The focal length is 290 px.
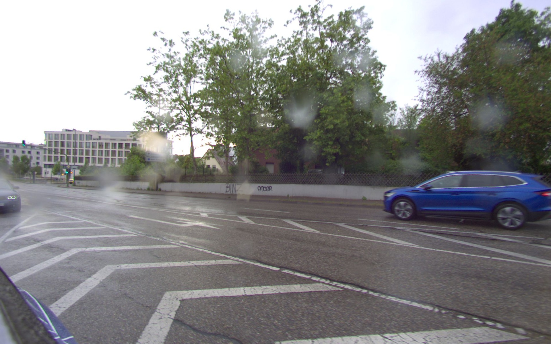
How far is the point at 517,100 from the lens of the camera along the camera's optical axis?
1114 centimetres

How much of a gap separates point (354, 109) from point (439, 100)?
449cm

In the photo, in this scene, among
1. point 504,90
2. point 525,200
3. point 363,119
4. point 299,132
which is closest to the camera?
point 525,200

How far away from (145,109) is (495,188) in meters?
28.4

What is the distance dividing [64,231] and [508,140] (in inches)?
690

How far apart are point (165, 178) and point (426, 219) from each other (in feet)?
95.2

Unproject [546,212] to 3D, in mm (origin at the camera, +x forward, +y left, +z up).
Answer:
(7298, -7016, -1023)

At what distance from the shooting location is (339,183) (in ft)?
62.9

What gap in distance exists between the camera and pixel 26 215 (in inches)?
442

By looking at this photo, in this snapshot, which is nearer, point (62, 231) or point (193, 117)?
point (62, 231)

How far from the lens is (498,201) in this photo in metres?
7.92

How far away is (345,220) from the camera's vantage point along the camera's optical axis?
9.71m

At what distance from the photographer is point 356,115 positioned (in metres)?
16.5

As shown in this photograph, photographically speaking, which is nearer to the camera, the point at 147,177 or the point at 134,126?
the point at 134,126

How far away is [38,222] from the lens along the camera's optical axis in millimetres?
9456

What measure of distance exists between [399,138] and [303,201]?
291 inches

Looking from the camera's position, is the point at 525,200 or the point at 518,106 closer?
the point at 525,200

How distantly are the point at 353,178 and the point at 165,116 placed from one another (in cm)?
1789

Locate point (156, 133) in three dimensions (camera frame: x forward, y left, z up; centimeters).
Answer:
(2535, 1012, 324)

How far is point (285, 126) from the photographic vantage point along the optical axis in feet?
57.5

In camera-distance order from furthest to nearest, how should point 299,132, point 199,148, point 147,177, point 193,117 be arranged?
point 147,177 > point 199,148 > point 193,117 > point 299,132

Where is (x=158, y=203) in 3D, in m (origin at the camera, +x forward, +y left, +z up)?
(17.06, 6.72, -1.89)

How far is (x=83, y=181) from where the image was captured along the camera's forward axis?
48.9 metres
